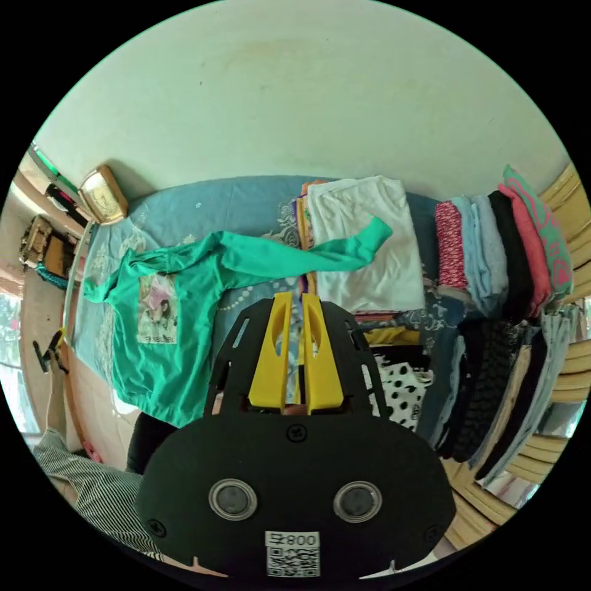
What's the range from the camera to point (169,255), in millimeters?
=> Around 494 mm.
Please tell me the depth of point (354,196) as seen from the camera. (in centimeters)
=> Around 40.9 cm.
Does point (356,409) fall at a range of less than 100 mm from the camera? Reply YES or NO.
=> YES.
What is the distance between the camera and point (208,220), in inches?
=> Around 21.5 in.
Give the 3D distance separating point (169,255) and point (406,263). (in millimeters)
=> Around 743 mm.
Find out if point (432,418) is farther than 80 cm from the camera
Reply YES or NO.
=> NO.
